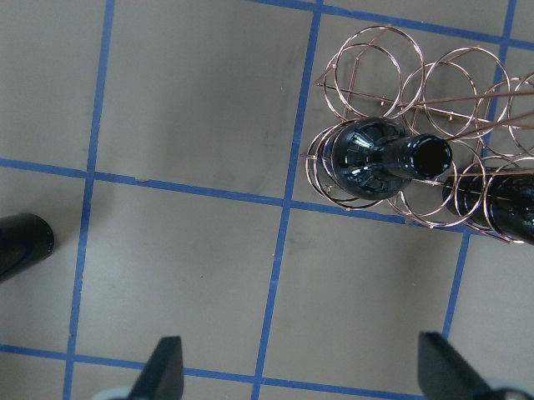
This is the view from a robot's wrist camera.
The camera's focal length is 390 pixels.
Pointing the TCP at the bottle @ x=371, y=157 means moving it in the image up.
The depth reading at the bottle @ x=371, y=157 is 309 millimetres.
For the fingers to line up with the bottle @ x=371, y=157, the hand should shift 70 millimetres to the right.
